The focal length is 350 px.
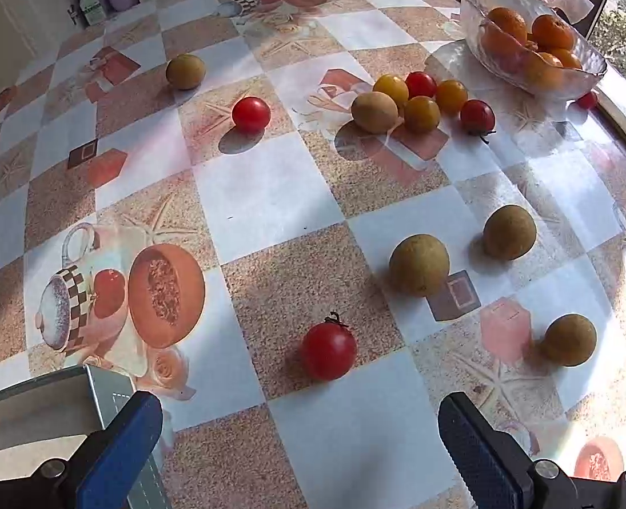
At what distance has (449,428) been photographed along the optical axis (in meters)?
0.098

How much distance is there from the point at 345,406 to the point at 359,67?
21.3 cm

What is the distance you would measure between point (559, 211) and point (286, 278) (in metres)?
0.164

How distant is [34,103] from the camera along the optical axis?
24.6 centimetres

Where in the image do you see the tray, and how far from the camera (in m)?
(148, 499), 0.098 m

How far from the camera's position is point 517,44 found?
0.174m

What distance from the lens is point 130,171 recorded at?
192 millimetres

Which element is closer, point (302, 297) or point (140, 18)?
point (302, 297)

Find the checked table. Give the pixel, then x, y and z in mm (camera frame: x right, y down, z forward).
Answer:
(274, 202), at (-19, -26, 176)

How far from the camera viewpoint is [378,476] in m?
0.121

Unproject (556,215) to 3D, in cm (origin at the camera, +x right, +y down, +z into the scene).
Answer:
(14.2, -2.7, 17.1)

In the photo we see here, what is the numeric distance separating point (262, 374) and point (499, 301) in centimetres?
11.5

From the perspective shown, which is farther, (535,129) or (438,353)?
(535,129)

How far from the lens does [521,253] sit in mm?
147

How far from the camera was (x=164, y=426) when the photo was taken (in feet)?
0.431

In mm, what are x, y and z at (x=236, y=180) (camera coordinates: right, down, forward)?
(-40, -40, 183)

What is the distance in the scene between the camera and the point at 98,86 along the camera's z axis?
0.784 feet

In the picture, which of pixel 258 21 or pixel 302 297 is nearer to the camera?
pixel 302 297

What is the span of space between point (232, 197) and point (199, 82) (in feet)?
0.349
